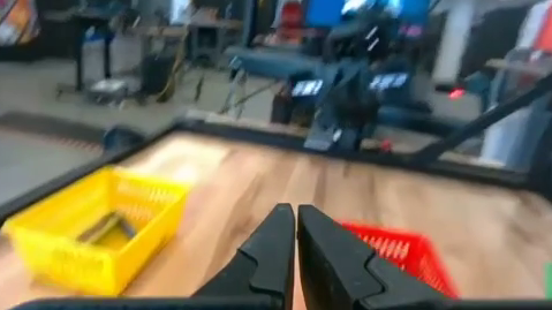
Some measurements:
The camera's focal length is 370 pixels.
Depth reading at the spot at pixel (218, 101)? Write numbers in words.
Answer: four hundred fifty-five centimetres
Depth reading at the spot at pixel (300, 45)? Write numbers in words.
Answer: one hundred twenty-nine centimetres
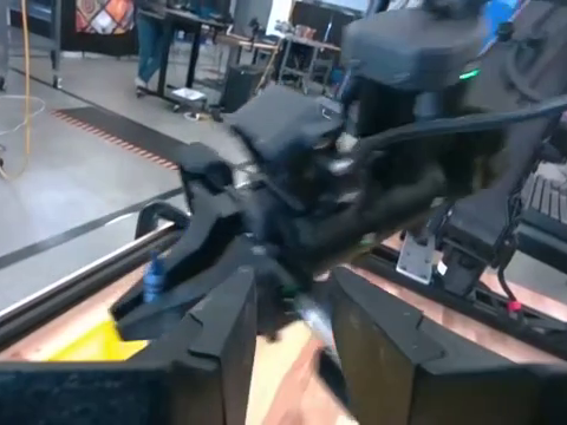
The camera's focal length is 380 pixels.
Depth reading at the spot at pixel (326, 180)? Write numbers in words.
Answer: seventeen centimetres
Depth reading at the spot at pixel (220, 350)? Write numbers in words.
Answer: six centimetres
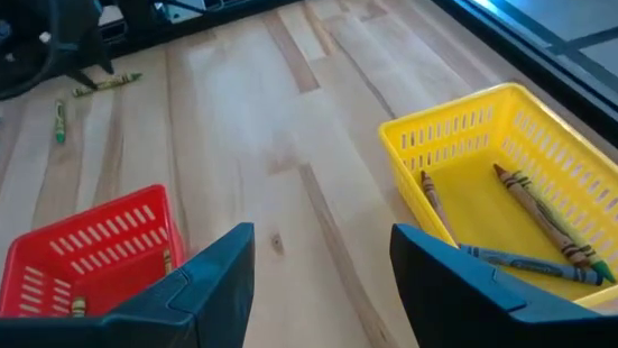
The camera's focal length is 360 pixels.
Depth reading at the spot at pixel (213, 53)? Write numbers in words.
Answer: forty-seven centimetres
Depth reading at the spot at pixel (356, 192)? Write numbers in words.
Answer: thirty centimetres
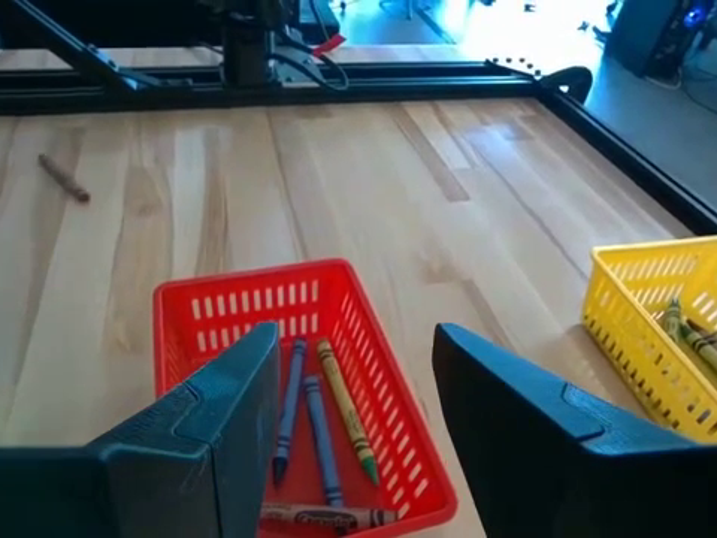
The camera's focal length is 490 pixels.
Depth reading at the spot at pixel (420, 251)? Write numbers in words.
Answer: thirty-nine centimetres
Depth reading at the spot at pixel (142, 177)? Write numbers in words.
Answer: forty-three centimetres
